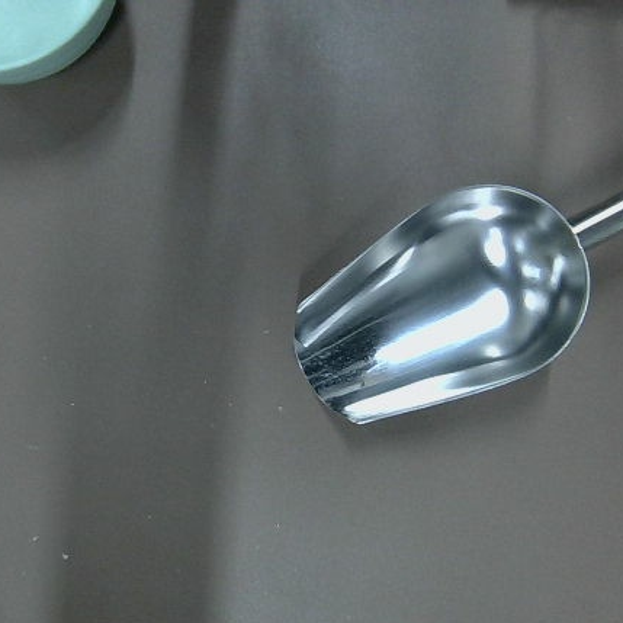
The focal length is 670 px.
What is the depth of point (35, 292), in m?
0.38
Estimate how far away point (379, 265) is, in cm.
34.4
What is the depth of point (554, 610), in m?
0.35
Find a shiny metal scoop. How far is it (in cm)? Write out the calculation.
Location: (468, 296)
Edges: (492, 186), (545, 364)
Size in pixels = sqrt((545 - 492)**2 + (364 - 186)**2) = 186 px
Physical size ~ 9.1 cm
Distance from the camera = focal length * physical size / size in pixels = 670 * 9.1 / 186 = 32.8 cm
